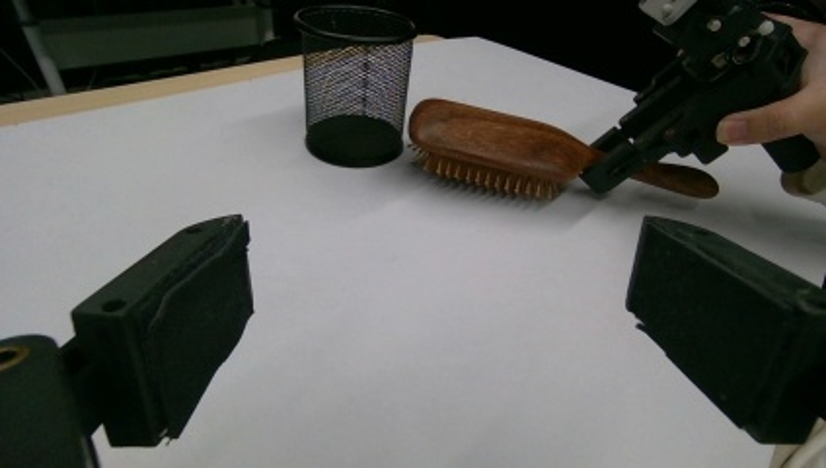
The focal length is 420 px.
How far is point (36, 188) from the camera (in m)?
0.277
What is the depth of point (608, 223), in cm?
31.8
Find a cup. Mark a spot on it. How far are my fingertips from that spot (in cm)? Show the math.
Where the fingertips would meet: pixel (450, 241), depth ~ 11.2 cm
Cup: pixel (357, 38), depth ~ 27.3 cm
Ahead = object depth - fingertip depth = 27.3 - 11.2 = 16.1 cm
Right of the fingertips ~ -4.6 cm
Down from the fingertips ~ -12.9 cm
Distance = sqrt(ahead**2 + right**2 + down**2) = sqrt(16.1**2 + (-4.6)**2 + (-12.9)**2) = 21.1 cm
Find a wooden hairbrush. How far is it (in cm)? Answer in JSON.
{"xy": [489, 149], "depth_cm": 30.2}
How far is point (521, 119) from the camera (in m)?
0.315
